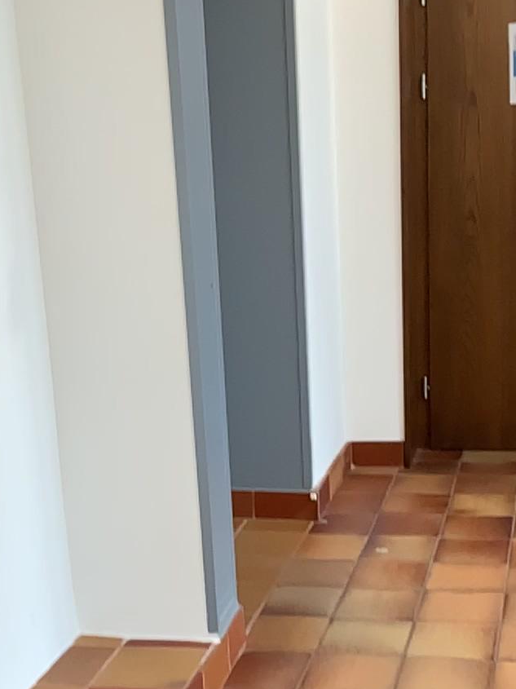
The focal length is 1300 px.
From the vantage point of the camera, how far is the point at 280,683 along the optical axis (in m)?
3.40

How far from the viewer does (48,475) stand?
11.0 feet

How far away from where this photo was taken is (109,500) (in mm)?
3418

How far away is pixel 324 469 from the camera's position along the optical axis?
4910mm

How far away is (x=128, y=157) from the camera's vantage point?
10.6 ft

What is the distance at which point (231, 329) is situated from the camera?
15.2 feet

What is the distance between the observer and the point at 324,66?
15.4 ft

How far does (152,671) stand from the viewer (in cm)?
333

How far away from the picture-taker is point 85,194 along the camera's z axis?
10.6 ft
